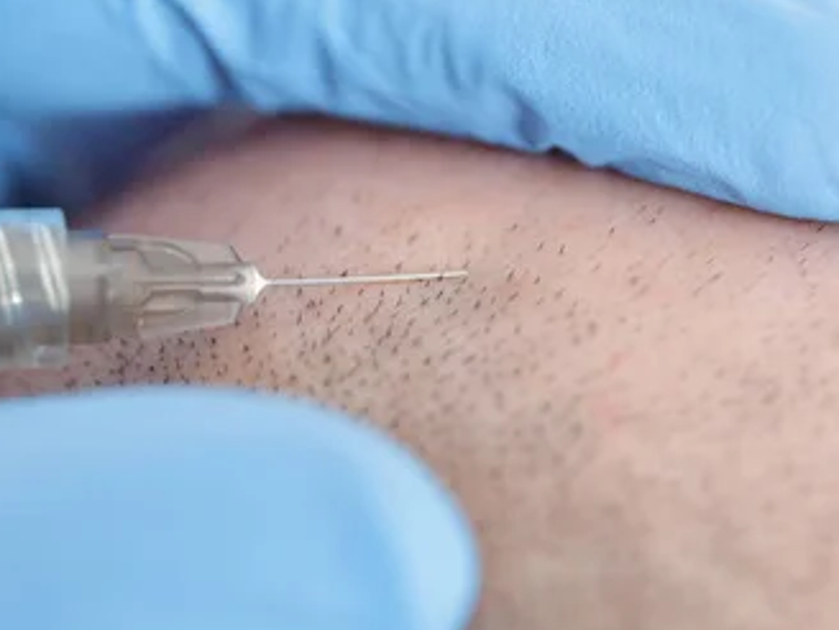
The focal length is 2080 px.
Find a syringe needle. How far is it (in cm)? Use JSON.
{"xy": [372, 280], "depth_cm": 12.4}
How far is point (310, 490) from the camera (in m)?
0.102
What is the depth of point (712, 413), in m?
0.116
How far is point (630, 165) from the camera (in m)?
0.132
